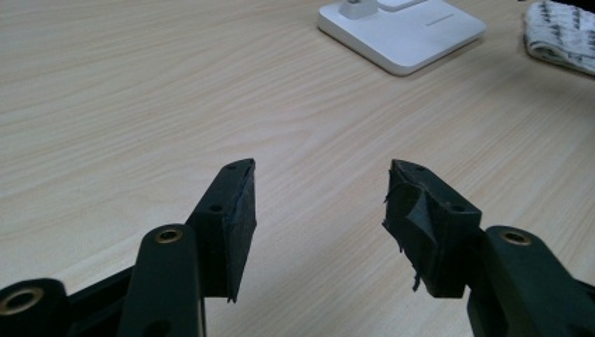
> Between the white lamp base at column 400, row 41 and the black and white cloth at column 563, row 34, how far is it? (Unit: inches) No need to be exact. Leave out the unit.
9
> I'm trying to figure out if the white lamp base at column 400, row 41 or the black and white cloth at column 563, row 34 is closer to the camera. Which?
white lamp base
